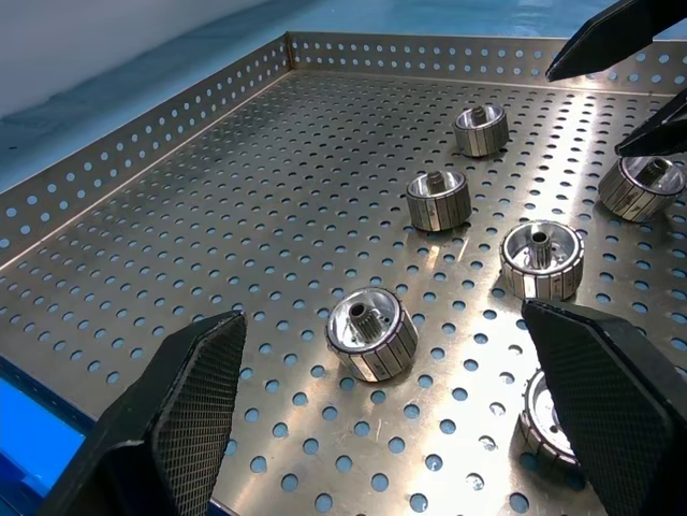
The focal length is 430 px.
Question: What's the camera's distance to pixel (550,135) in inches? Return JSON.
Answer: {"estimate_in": 13.6}

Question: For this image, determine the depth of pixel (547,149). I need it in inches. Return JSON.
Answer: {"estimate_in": 13.0}

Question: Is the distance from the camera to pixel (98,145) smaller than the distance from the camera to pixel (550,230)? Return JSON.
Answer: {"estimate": false}

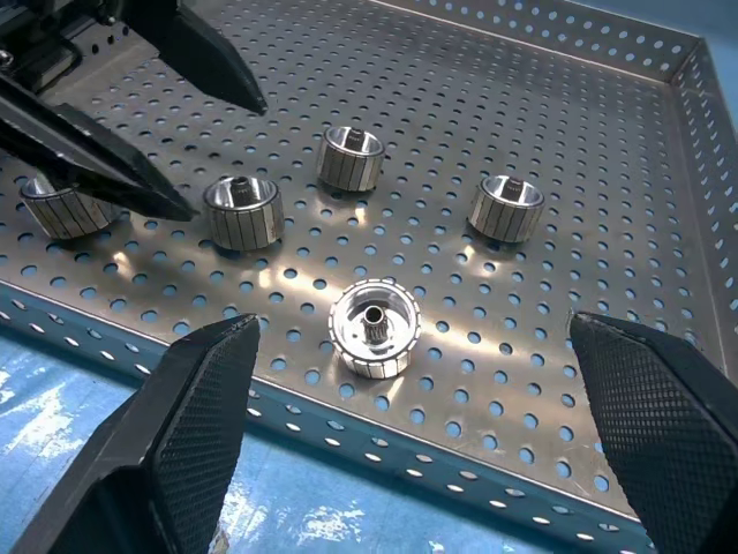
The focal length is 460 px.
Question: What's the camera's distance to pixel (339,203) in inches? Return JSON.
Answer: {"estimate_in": 9.9}

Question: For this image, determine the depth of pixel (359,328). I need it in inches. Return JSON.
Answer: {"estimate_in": 7.2}

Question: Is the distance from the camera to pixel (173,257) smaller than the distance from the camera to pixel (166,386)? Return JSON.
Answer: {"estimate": false}

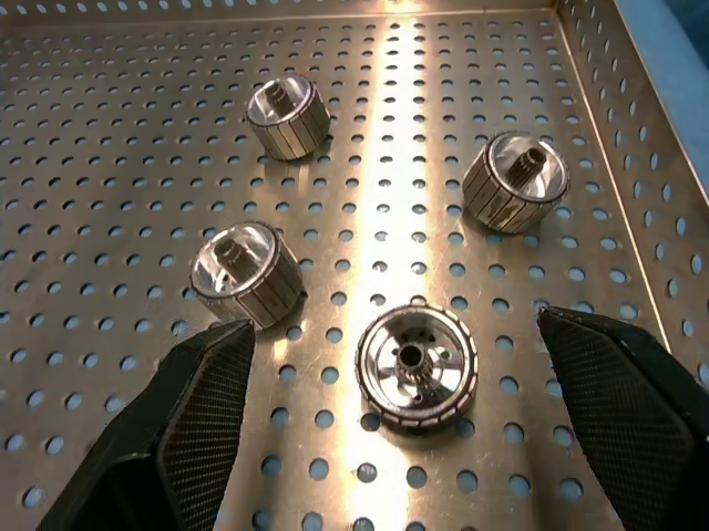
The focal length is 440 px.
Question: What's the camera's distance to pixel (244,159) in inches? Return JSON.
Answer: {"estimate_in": 8.2}

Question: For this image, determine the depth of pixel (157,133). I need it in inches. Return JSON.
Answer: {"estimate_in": 8.8}

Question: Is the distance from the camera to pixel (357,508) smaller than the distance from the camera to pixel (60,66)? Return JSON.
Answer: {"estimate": true}

